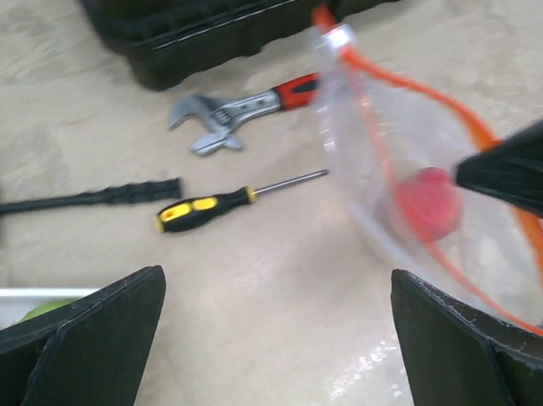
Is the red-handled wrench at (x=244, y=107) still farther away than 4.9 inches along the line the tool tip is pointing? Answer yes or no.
yes
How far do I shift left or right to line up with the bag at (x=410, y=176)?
right: 5.5 inches
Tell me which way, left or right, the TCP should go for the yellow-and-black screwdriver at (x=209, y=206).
left
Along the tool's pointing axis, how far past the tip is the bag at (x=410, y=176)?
roughly 9.5 inches
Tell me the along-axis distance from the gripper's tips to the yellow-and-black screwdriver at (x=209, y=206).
roughly 7.1 inches
